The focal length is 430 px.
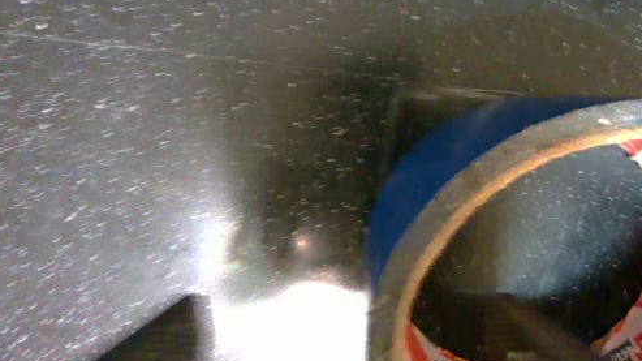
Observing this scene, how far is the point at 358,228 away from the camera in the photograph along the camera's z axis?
0.496ft

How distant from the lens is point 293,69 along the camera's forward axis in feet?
0.471

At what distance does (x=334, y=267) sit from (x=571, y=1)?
0.118 m

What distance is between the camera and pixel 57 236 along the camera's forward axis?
0.169 m

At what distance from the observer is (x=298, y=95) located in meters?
0.145

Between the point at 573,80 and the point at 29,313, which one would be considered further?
the point at 29,313

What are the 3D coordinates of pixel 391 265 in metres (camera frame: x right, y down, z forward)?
(0.014, 0.017, 0.085)

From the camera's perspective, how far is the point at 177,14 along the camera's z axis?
0.477 ft

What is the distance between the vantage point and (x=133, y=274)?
0.548 ft

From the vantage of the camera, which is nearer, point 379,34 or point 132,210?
point 379,34

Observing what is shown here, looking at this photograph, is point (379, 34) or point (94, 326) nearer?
point (379, 34)

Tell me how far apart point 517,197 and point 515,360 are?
0.081 meters

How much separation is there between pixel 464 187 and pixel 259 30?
0.094 meters

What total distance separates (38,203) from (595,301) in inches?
8.18

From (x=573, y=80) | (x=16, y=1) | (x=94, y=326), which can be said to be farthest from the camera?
(x=94, y=326)

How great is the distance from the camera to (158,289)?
167 millimetres

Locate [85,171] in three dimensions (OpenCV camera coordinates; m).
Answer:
(-0.086, -0.003, 0.162)

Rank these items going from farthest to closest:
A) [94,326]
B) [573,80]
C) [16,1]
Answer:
[94,326], [16,1], [573,80]

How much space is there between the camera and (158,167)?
15.7 centimetres

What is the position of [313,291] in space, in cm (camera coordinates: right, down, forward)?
(-0.3, 4.1, 15.8)

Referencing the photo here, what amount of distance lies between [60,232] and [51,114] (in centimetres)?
4.5

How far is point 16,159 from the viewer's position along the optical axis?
0.542 feet

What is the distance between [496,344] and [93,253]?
0.489 feet
